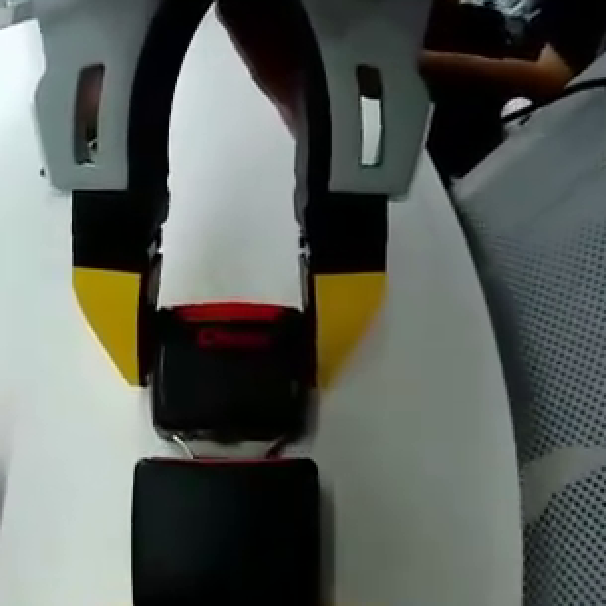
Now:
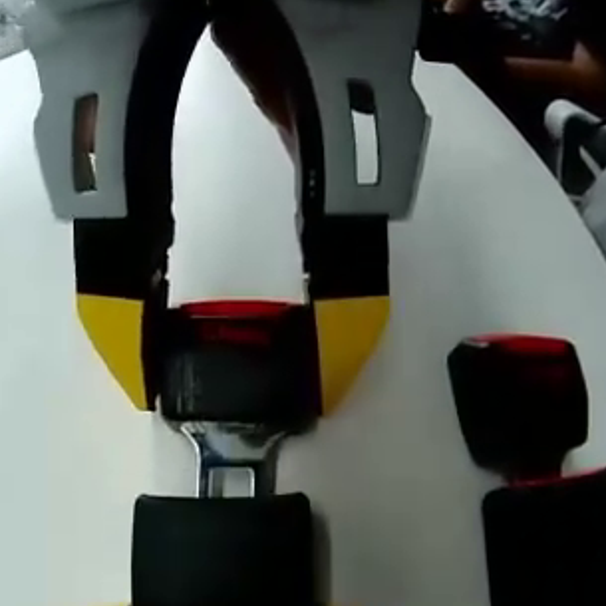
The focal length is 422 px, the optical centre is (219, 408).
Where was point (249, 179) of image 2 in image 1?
hidden
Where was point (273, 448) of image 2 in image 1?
moved
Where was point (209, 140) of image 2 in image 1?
hidden
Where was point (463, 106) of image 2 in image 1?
hidden
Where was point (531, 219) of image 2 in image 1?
hidden
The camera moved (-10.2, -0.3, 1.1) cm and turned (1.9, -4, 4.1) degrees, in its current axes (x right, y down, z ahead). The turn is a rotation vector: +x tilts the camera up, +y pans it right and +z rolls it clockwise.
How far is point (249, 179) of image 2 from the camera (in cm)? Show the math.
In image 1: hidden, so can't triangulate
Depth ≈ 19.5 cm
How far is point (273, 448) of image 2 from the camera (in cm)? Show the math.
In image 1: it moved, so can't triangulate
Depth ≈ 13.9 cm
